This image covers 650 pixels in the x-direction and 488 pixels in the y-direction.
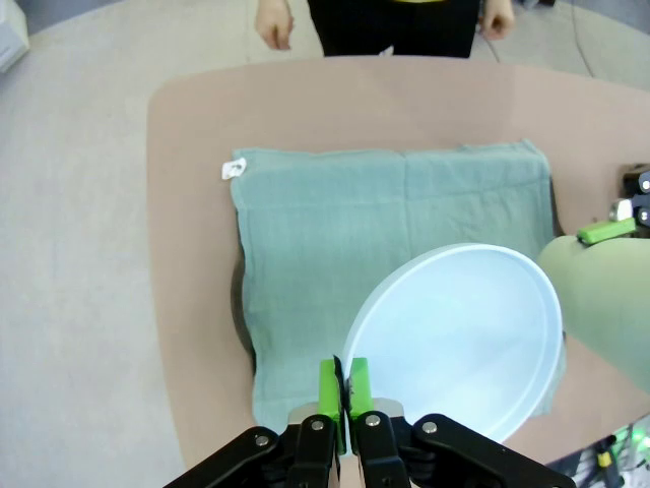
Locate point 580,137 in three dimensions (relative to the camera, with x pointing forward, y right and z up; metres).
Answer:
(0.486, 0.436, 0.191)

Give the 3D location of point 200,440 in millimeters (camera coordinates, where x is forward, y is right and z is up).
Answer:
(382, -141, -223)

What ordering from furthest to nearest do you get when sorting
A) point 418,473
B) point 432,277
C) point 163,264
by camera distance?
point 163,264
point 432,277
point 418,473

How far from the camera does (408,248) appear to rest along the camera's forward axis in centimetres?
42.2

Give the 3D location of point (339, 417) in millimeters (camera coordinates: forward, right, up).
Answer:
(110, 7, -53)

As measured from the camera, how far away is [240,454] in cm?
9.0

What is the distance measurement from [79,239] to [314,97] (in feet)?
3.432

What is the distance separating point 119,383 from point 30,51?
1.452 m

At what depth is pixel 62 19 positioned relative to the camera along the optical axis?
1103mm

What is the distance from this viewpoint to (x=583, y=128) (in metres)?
0.486

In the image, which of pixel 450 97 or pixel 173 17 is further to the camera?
pixel 173 17

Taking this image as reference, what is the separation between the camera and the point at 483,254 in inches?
5.67

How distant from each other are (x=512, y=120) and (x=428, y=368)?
47.3cm

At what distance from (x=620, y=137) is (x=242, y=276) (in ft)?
2.215

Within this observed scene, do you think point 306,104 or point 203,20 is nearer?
point 306,104

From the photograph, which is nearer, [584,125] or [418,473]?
[418,473]

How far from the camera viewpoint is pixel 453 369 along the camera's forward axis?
0.166 m

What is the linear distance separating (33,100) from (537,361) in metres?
1.692

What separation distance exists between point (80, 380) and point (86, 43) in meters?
1.310

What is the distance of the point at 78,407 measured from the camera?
1.024 m

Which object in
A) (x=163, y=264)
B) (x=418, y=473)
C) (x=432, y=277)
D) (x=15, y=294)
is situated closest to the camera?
(x=418, y=473)

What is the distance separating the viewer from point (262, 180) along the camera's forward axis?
1.296 ft

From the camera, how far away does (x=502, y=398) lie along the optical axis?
0.166 metres
